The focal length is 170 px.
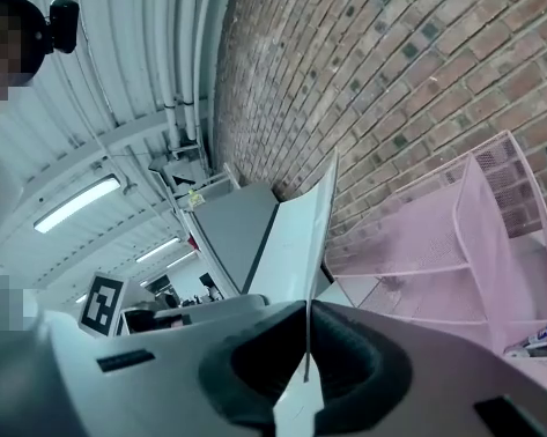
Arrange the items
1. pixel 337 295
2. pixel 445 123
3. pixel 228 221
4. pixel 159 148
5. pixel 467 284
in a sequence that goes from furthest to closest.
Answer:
pixel 159 148
pixel 228 221
pixel 337 295
pixel 445 123
pixel 467 284

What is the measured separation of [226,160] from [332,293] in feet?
5.49

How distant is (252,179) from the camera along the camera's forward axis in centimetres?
147.3

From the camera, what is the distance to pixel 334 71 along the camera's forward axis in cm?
46.2

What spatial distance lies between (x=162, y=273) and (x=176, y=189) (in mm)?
4044

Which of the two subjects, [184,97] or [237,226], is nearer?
[237,226]

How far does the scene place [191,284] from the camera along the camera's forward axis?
204.96 inches

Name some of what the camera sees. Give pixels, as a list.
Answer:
- notebook (302, 230)
- organizer (449, 236)

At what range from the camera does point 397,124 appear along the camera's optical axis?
0.39 metres

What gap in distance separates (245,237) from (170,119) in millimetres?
1280

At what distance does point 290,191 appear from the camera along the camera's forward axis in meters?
1.05

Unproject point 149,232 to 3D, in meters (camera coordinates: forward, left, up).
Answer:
(3.634, 2.762, -0.304)

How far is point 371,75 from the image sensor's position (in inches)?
14.71

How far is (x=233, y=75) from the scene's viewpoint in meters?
1.00

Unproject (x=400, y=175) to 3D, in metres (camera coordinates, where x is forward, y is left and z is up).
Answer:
(0.446, -0.392, 0.141)

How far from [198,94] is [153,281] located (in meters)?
5.53

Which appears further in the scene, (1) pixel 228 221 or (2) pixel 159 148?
(2) pixel 159 148

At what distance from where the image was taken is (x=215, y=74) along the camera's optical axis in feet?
3.96
